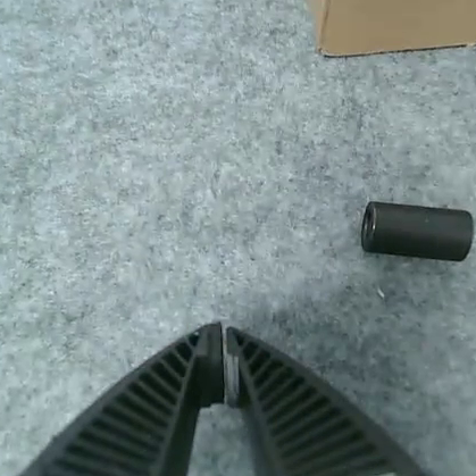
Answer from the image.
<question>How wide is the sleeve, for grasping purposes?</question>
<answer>1.8 centimeters.</answer>
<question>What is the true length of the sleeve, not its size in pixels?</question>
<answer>3.6 centimeters.</answer>
